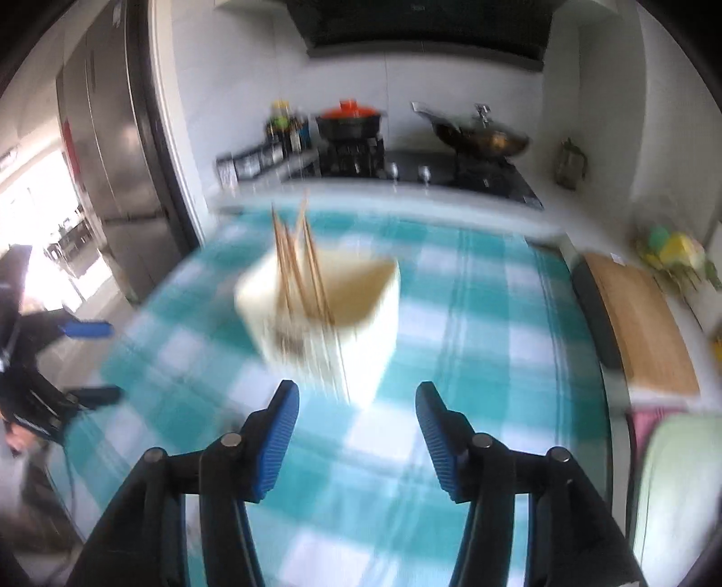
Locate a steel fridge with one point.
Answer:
[108, 149]

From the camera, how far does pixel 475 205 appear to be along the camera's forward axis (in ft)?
1.890

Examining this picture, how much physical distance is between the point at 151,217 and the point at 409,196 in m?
0.956

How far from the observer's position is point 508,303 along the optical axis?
1.405 ft

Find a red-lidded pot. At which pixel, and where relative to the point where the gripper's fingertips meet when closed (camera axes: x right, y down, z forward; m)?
(351, 118), offset (-0.017, -0.626, 0.567)

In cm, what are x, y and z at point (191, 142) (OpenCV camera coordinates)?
(-51.1, -52.5, 62.6)

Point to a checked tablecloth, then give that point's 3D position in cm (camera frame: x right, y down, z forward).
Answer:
[474,316], at (18.8, 0.7, 41.5)

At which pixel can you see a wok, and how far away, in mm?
(480, 137), 579 mm

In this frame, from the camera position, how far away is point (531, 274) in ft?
1.562

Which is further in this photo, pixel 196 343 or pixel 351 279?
pixel 196 343

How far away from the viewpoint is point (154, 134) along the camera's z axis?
53.9 centimetres

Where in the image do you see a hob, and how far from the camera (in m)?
(451, 169), 0.770 m

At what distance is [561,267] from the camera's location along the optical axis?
489 mm

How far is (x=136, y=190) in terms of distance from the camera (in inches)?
29.42

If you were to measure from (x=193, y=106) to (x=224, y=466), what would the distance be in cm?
96.9

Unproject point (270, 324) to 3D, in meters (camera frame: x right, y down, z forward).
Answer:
(-0.086, 0.013, 0.270)

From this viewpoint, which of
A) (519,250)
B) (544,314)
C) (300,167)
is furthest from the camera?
(300,167)

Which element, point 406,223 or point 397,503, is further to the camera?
point 406,223

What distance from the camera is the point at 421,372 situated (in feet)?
1.159

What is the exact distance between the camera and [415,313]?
1.405ft

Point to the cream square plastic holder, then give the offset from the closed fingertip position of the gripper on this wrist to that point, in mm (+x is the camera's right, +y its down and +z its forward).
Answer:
(374, 316), offset (15, -33, 123)

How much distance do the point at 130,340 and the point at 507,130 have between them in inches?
42.20

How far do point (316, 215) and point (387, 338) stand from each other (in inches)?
18.73
